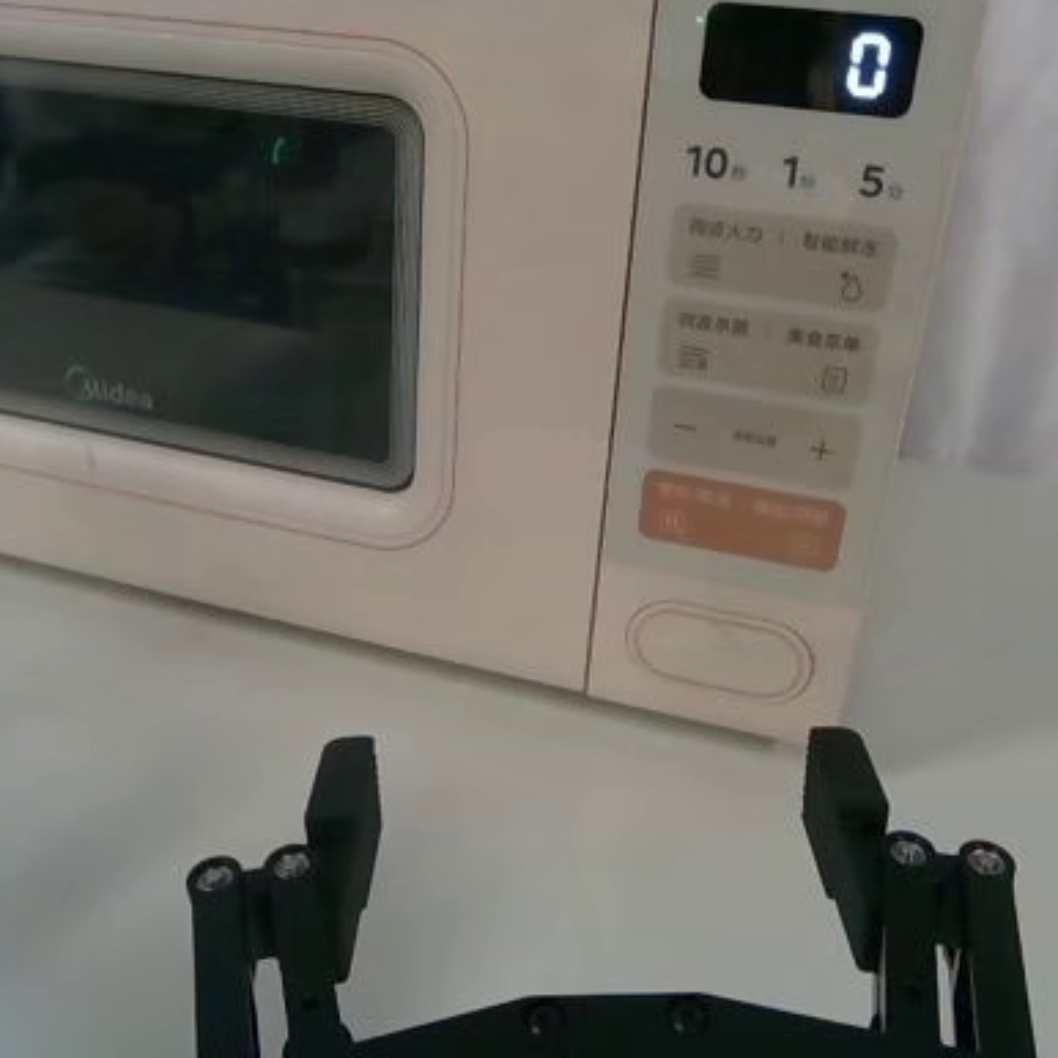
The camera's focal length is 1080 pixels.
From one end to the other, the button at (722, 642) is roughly 5.8 centimetres.
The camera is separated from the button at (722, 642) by 33.4 centimetres.
